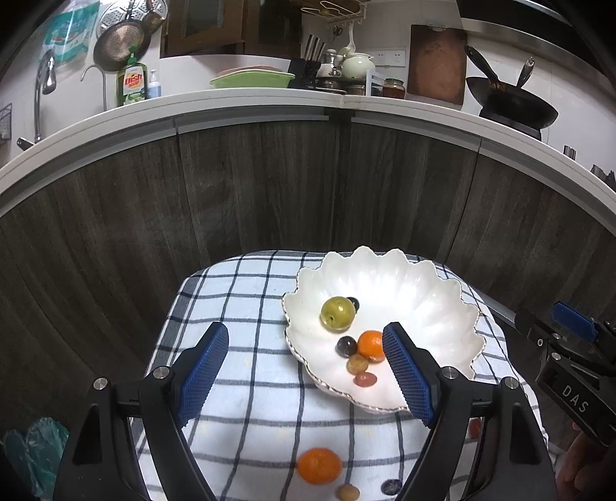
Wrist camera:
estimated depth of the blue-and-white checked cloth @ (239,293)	40 cm.
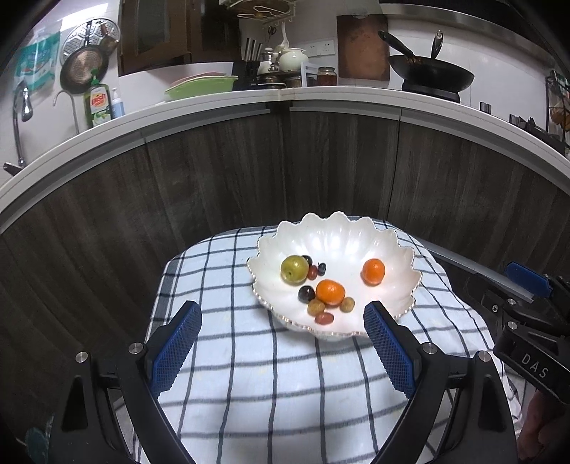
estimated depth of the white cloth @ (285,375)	26 cm.
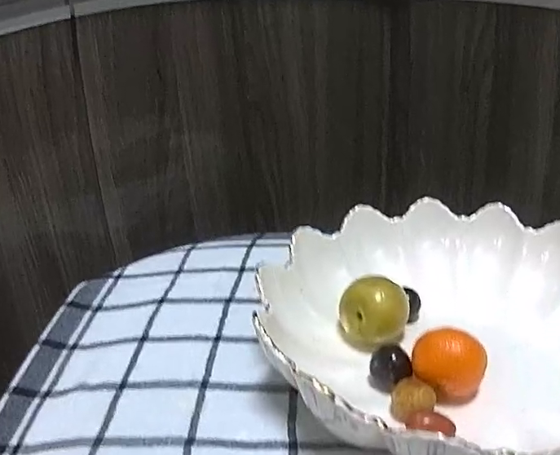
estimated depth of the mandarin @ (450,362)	27 cm.
